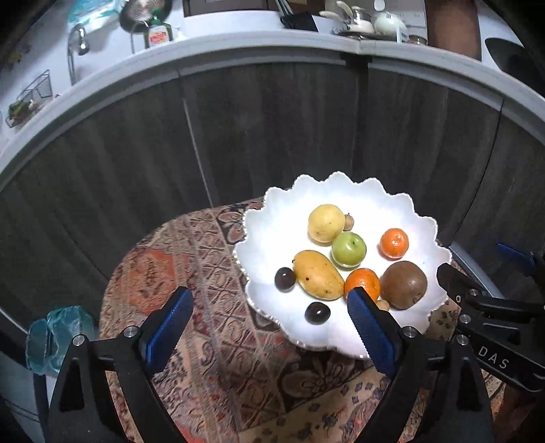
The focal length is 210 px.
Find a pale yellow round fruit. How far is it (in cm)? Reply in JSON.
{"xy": [326, 220], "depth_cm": 27.9}
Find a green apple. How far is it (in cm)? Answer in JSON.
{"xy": [349, 248], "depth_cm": 25.2}
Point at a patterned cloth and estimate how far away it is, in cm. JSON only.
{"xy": [233, 380], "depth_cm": 18.6}
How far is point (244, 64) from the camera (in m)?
0.32
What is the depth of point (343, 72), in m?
0.40
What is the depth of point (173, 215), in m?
0.48
